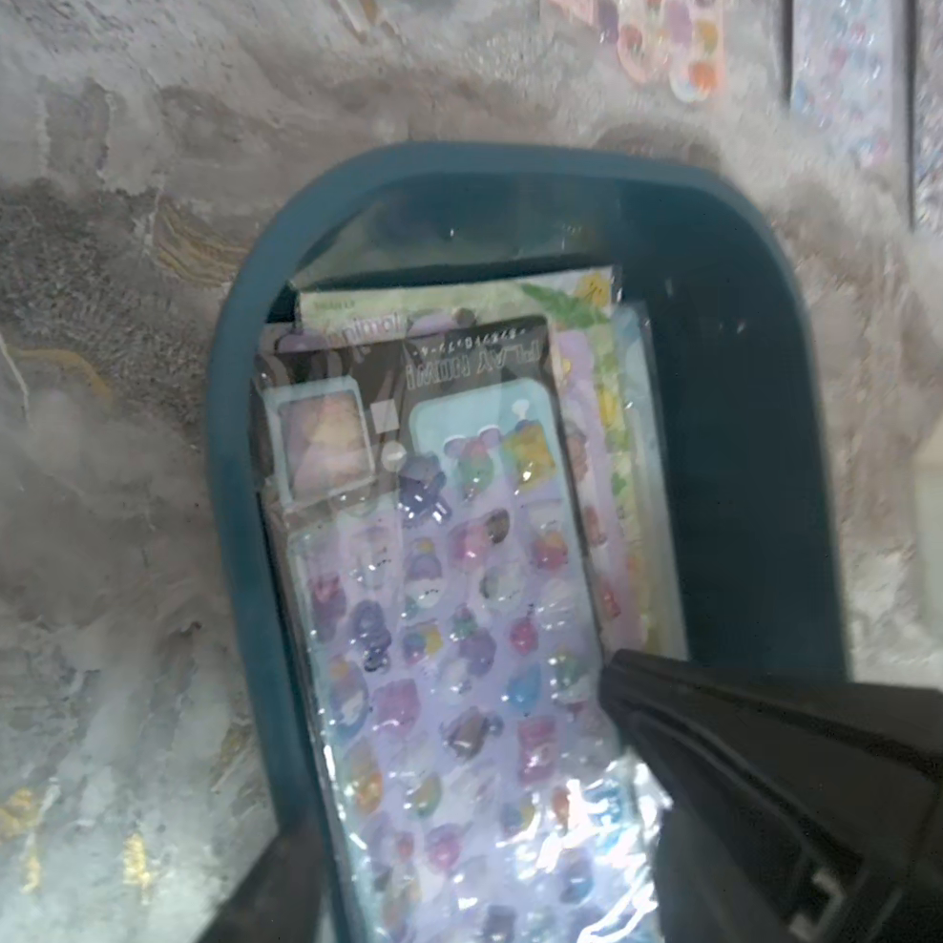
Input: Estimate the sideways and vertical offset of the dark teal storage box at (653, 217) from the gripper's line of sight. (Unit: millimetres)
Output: right: 41; up: 69
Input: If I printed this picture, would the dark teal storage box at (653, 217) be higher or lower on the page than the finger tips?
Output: higher
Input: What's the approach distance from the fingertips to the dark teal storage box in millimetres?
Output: 109
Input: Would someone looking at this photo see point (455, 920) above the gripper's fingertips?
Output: no
